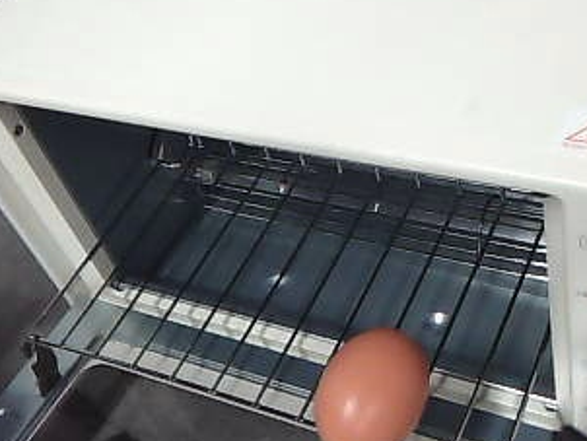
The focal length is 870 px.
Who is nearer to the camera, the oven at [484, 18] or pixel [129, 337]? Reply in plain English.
Of the two, the oven at [484, 18] and pixel [129, 337], the one nearest the camera is the oven at [484, 18].
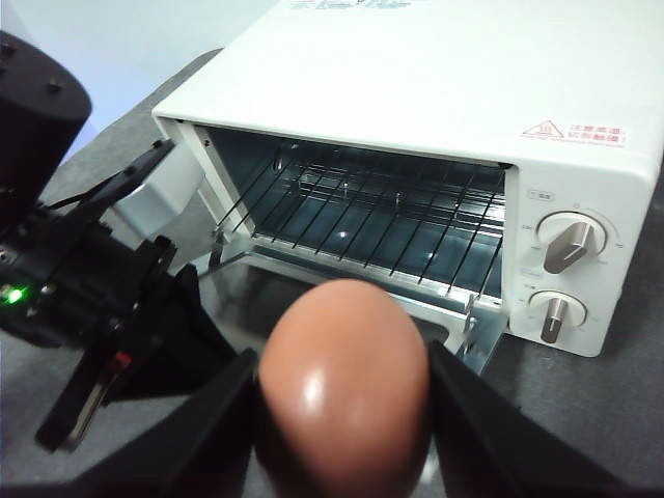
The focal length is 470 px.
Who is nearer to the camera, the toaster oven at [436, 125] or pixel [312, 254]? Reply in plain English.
Of the two, the toaster oven at [436, 125] and pixel [312, 254], the one nearest the camera is the toaster oven at [436, 125].
